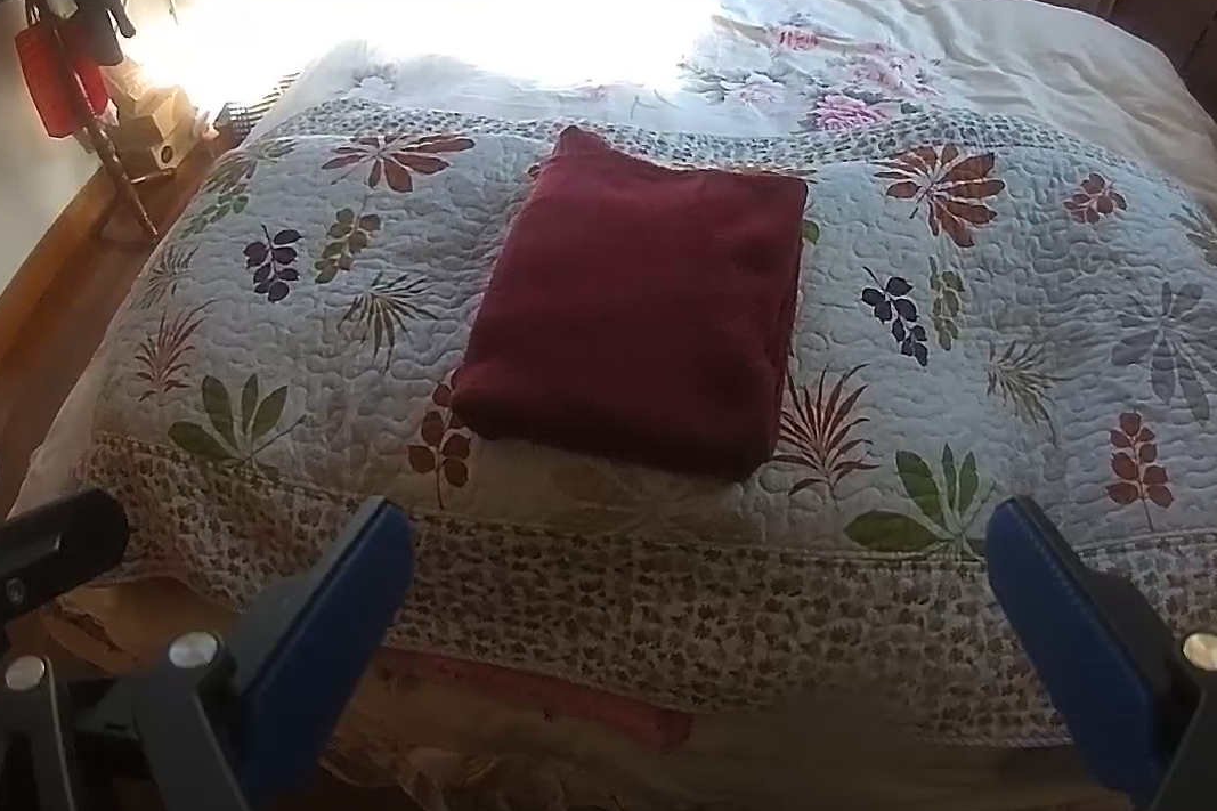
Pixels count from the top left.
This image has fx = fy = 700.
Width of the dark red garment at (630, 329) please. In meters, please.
roughly 0.225 meters
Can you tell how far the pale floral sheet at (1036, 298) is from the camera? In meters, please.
roughly 0.667 meters
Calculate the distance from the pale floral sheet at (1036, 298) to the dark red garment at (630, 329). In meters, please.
roughly 0.437 meters
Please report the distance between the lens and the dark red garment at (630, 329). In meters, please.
roughly 0.489 meters
